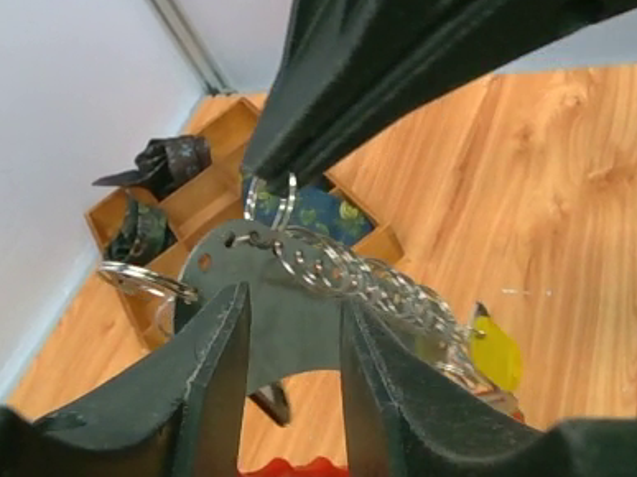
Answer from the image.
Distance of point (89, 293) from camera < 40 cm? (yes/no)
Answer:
no
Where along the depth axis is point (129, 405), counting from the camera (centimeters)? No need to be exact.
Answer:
8 cm
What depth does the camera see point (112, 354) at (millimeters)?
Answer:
706 mm
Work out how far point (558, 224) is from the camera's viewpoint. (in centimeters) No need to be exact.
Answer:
59 cm
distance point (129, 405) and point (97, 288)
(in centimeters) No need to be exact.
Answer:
75 cm
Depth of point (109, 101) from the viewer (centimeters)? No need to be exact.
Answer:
86 cm
